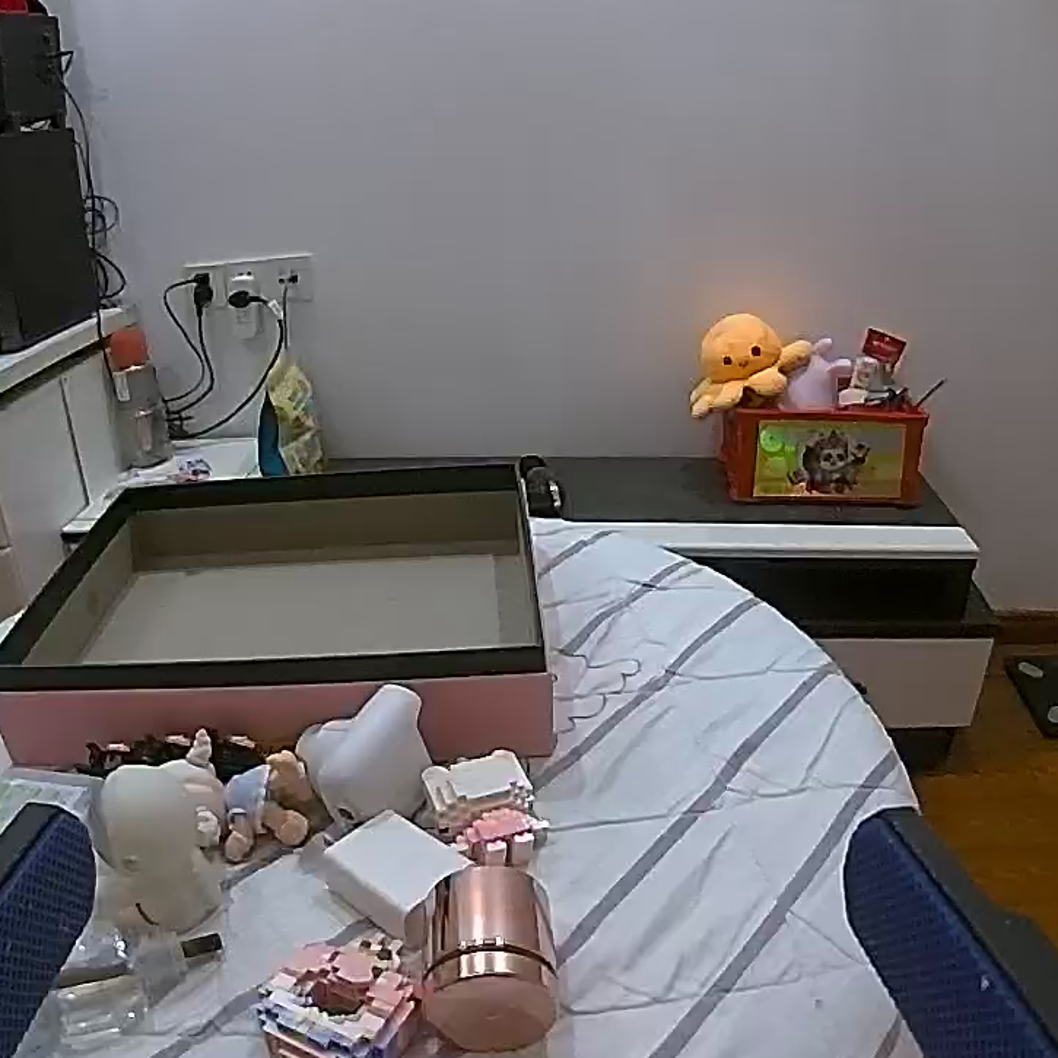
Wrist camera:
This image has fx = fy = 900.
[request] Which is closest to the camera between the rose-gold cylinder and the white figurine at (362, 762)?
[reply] rose-gold cylinder
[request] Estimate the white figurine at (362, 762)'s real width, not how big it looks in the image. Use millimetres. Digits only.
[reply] 51
